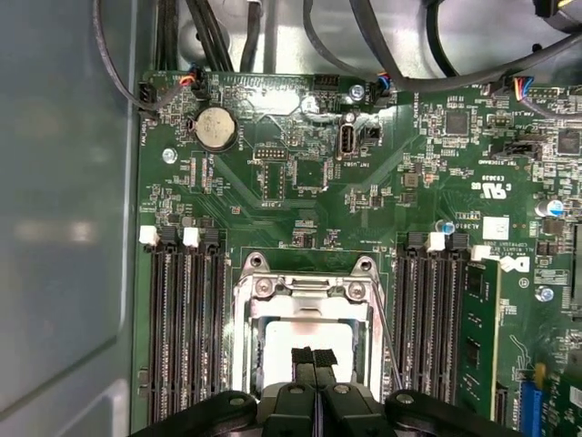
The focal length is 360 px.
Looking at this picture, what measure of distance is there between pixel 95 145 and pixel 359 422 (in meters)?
0.142

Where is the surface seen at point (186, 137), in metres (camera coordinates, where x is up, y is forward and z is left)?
(0.044, 0.184, 0.053)

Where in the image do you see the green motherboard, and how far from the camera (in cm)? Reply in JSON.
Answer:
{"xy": [300, 182], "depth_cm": 18.4}

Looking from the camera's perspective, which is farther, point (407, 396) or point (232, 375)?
point (232, 375)

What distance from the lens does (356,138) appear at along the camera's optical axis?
0.183m

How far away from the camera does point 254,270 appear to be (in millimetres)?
183

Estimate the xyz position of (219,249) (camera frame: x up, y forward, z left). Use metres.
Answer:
(-0.013, 0.181, 0.036)

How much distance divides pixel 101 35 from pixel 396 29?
0.148 m

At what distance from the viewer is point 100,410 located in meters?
0.164

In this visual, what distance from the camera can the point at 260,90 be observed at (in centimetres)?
18.4

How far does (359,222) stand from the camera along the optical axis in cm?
18.4

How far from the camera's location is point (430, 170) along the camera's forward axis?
18.4 centimetres

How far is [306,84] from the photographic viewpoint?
0.603 ft

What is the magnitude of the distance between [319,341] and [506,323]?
98mm

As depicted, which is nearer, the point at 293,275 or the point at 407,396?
the point at 407,396

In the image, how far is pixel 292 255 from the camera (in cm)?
18.4

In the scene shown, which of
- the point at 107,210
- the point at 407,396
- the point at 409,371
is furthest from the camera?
the point at 409,371

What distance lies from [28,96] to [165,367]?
0.136 meters
